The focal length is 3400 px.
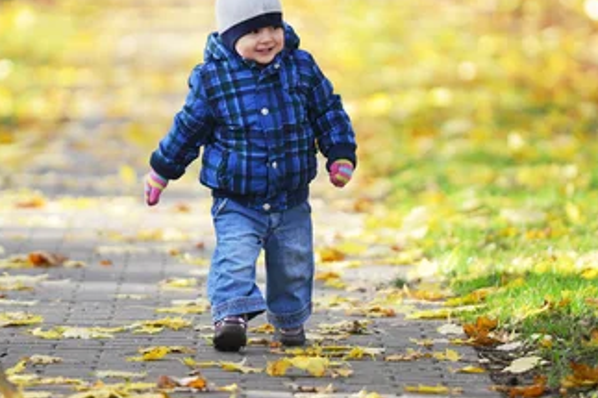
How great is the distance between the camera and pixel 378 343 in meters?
13.5

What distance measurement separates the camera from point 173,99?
3163 centimetres

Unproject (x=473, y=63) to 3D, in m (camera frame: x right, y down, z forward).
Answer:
(1.86, -1.44, 36.26)

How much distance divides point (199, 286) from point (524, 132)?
1071 centimetres

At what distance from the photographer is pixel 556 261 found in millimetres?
15900

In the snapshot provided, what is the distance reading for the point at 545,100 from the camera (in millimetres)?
29901

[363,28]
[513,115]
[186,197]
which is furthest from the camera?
[363,28]

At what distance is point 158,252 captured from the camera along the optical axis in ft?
58.3

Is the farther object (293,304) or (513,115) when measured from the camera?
(513,115)

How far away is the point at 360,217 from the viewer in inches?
795

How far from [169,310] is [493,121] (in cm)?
1313

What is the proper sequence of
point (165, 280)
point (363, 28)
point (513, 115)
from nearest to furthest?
1. point (165, 280)
2. point (513, 115)
3. point (363, 28)

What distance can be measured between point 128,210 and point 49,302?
18.0 feet

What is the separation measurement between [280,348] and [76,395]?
1.99 metres

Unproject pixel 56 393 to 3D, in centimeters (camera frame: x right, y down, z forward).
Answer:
(-84, 67, 1172)

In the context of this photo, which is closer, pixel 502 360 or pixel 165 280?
pixel 502 360

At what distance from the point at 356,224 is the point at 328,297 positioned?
162 inches

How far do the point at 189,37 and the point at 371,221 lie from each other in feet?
77.9

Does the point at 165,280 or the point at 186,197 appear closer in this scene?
the point at 165,280

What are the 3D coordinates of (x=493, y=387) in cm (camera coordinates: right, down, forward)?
(68, 67, 1198)

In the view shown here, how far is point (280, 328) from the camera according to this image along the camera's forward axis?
13.4 metres

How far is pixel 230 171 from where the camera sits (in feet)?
43.4

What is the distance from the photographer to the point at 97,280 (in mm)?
16137
